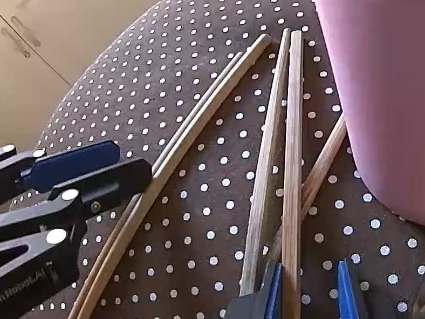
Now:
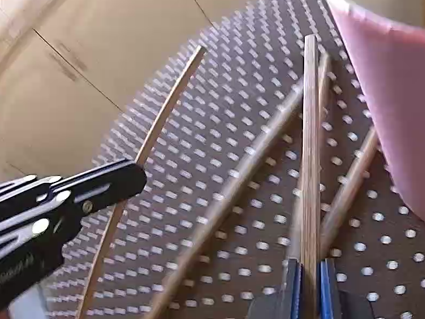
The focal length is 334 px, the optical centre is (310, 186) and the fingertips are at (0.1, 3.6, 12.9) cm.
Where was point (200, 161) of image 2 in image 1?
[145, 139]
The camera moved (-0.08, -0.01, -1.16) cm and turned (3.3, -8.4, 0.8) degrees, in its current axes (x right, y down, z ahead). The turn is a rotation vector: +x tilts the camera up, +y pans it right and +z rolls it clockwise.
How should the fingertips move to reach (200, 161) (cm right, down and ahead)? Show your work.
Same point in image 1: (145, 139)
Lens distortion: too large to triangulate
Depth: about 20.4 cm
Right of the camera: about -7.0 cm
Down from the camera: about -1.6 cm
Offset = (right, down, depth) - fingertips = (-7.0, -1.6, 20.4) - (0.1, 3.6, 12.9) = (-7.1, -5.2, 7.5) cm
Is that point where the fingertips would close? no
